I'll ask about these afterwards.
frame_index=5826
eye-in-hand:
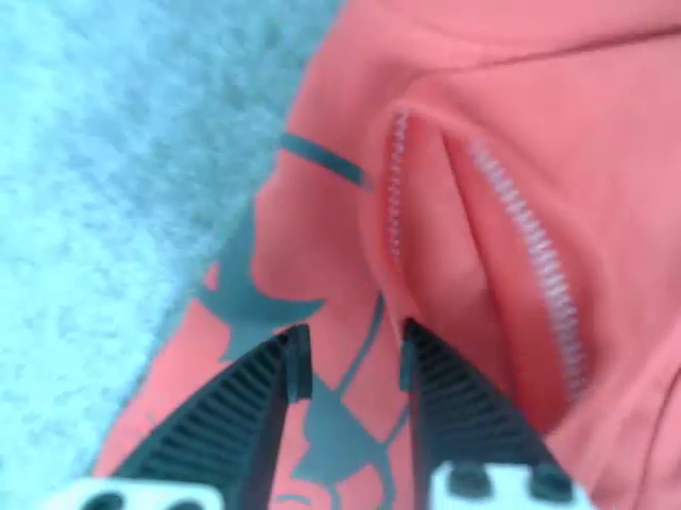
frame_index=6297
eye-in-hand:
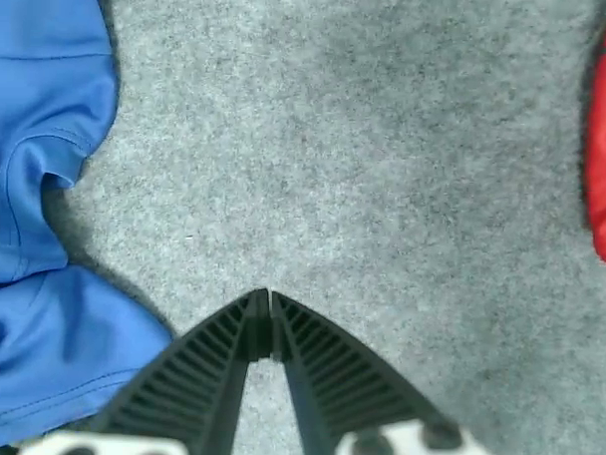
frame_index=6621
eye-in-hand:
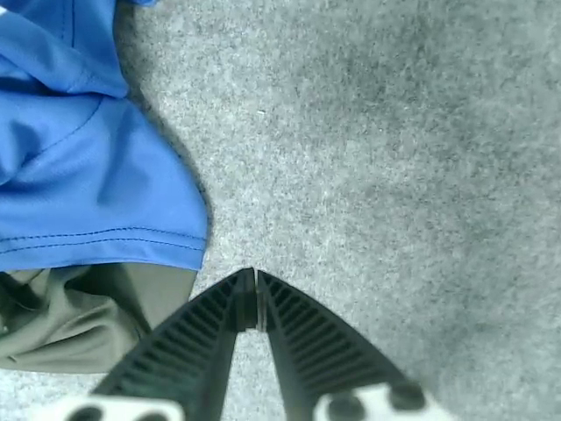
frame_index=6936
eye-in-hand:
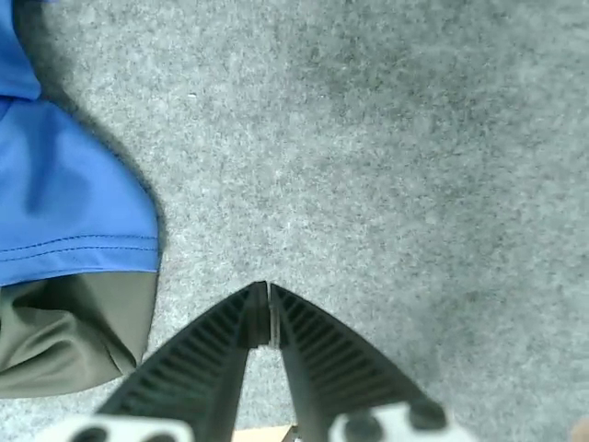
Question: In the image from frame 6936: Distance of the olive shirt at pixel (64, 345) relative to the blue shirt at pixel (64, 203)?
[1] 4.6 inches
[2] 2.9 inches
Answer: 2

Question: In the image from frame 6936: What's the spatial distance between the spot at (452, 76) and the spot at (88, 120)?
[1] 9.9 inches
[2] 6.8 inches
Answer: 2

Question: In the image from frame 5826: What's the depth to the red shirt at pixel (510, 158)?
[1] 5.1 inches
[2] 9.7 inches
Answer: 1

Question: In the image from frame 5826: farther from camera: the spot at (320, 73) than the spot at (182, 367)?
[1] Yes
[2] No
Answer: 2

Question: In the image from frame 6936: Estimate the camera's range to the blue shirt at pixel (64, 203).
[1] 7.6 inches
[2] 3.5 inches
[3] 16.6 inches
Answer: 1

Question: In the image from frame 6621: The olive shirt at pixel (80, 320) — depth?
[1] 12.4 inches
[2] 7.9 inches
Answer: 2

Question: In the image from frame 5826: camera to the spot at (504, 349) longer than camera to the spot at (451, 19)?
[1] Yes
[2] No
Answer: 1

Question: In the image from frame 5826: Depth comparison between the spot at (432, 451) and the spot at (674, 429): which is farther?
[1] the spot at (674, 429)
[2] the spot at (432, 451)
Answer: 1

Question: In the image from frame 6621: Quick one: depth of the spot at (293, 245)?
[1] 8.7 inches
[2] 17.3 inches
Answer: 1

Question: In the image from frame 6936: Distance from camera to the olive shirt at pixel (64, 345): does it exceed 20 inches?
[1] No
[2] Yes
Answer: 1

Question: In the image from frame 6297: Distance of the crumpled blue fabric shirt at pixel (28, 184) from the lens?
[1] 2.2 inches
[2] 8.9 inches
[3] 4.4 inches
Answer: 2

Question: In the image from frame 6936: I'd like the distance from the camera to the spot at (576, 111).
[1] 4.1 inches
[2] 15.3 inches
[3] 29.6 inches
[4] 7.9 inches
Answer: 4

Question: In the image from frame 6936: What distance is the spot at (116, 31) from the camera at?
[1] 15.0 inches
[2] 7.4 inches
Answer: 2

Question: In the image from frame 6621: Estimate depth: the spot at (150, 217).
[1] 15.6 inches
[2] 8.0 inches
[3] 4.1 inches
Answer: 2

